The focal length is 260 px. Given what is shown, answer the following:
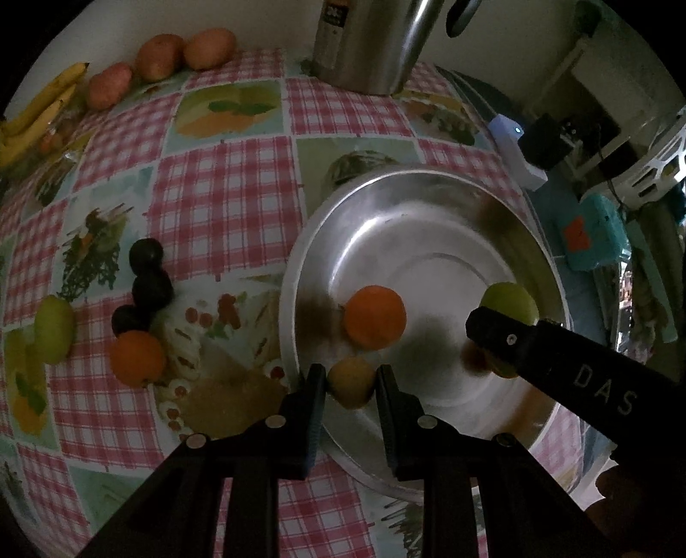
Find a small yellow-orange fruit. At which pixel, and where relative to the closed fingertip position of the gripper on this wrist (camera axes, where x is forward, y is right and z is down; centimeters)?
(351, 384), offset (-2.3, 0.2, 0.0)

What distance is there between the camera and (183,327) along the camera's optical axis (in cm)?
14.5

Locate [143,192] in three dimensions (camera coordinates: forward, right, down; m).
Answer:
(0.157, -0.170, -0.092)

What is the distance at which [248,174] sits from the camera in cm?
17.9

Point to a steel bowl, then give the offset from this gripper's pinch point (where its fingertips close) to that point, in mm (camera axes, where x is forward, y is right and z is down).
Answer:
(428, 223), offset (66, 65, -97)

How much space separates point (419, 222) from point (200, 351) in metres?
0.183

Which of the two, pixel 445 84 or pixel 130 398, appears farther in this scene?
pixel 445 84

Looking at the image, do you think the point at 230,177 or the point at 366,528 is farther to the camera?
the point at 230,177

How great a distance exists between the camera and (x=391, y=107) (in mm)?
236

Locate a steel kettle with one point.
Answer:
[368,43]

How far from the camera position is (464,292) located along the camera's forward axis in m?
0.192

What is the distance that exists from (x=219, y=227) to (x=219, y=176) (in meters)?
0.048

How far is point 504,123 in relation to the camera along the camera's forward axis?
0.810ft

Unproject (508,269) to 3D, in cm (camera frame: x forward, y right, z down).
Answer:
(20.5, 14.5, -2.9)

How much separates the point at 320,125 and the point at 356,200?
0.114 meters

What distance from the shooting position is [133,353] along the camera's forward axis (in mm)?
106

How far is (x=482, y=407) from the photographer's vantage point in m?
0.170

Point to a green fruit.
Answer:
[53,328]

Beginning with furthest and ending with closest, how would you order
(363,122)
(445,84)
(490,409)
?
1. (445,84)
2. (363,122)
3. (490,409)

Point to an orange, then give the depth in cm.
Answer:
[375, 317], 14.1 cm

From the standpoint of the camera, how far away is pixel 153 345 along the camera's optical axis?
0.386ft

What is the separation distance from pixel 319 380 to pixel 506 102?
0.592 metres
